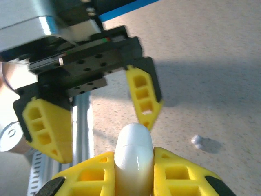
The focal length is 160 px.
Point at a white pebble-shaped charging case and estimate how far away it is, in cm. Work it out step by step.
Pixel: (134, 157)
Opposite edges: (114, 159), (153, 159)
Span in pixels = 153 − 114 = 39 px
Real span ≈ 1.9 cm
Depth = focal length × real span ÷ span in pixels = 160 × 1.9 ÷ 39 = 7.8 cm
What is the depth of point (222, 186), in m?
0.056
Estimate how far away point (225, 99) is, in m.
0.348
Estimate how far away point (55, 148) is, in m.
0.136
